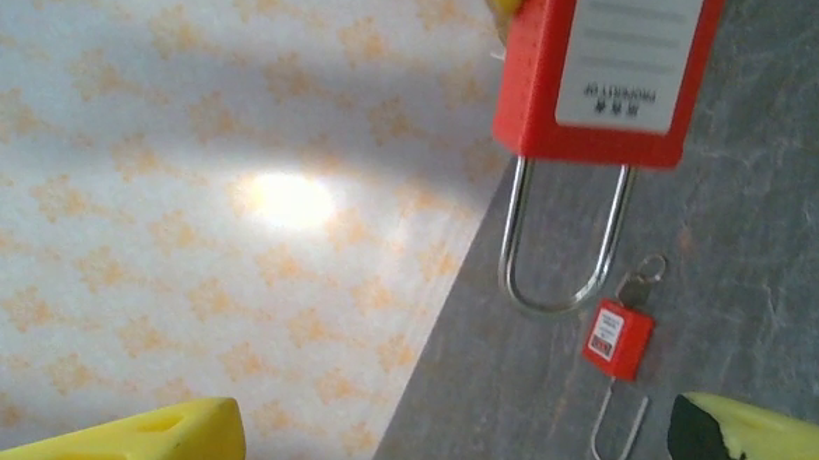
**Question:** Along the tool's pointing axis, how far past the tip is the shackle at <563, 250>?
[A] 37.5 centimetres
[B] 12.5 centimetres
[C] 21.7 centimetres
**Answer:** A

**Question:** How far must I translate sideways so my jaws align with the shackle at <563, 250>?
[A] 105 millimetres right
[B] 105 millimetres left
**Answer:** A

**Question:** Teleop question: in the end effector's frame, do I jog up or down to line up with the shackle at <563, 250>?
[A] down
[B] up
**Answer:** A

